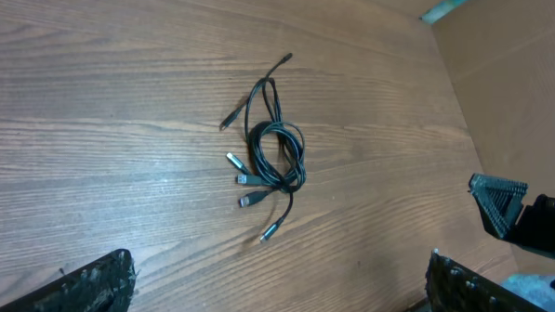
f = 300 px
between the surface at 499,46 and the surface at 125,71 which is further from camera Answer: surface at 499,46
What is the depth value of the surface at 223,157 (centimetres)? Leave out the unit. Answer: 44.6
how far is it the surface at 522,56 to the surface at 223,157
In centimetres, please. Leave out the unit. Answer: 85.6
Which is nearer in depth, the surface at 358,66 or the surface at 129,230? Answer: surface at 129,230
How far off is the surface at 184,253 from whoever took this picture (centimetres)? Leave out the unit. Answer: 37.7
How far away from the viewer does the surface at 522,56 sit (centimetres)? Leave out the unit. Answer: 78.8
